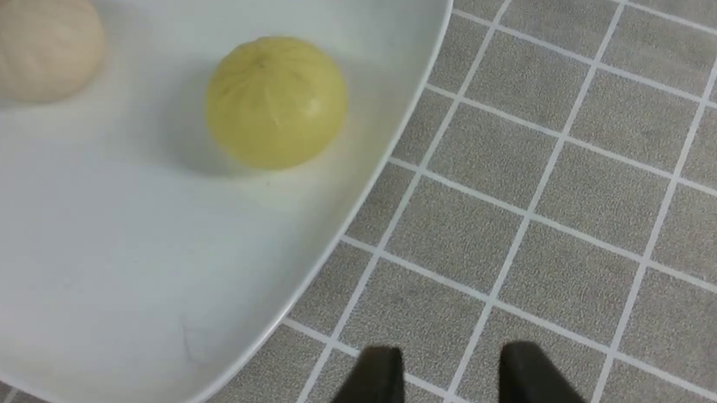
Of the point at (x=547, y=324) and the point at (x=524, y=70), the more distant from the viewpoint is the point at (x=524, y=70).
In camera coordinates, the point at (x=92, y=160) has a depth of 34 cm.
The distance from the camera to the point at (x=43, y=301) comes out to 31 cm.
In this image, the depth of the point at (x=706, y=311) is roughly 29 cm.
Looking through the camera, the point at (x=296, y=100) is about 30 cm away.
